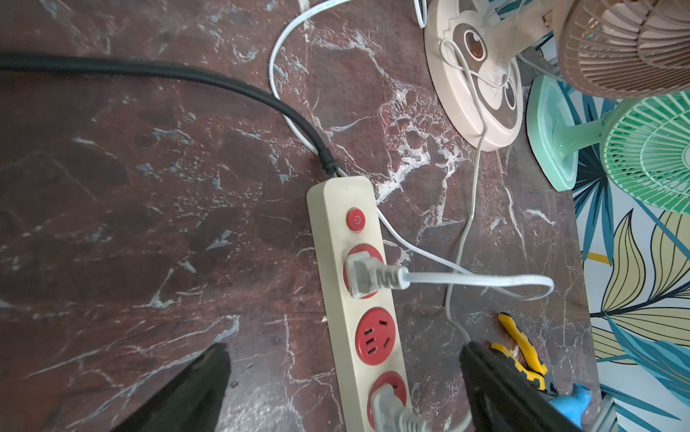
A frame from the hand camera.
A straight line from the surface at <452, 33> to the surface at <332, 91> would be nineteen centimetres long.
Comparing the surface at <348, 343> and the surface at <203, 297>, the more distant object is the surface at <348, 343>.
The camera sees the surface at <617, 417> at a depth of fifty-three centimetres.
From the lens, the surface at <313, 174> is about twenty centimetres away.
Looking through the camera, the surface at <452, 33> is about twenty-nine centimetres away.
